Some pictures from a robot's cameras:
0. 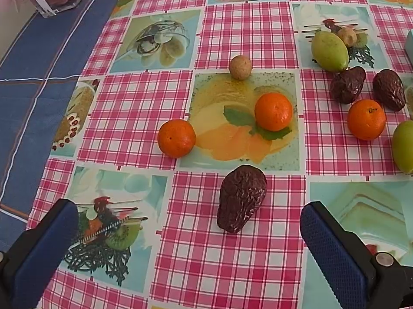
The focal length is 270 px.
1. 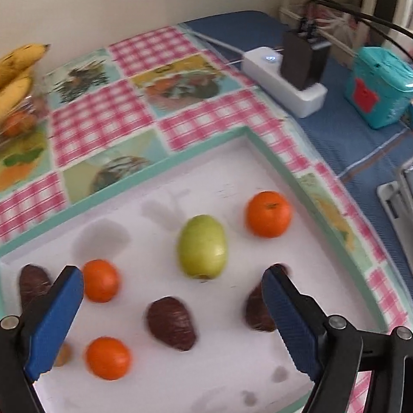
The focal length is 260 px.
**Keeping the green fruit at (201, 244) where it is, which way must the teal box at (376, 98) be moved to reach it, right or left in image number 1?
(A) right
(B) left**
(B)

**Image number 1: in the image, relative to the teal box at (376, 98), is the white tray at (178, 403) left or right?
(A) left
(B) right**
(A)

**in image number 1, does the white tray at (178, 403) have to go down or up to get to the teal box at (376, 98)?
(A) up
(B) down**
(A)

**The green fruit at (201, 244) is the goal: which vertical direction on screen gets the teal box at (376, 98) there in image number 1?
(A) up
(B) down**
(B)

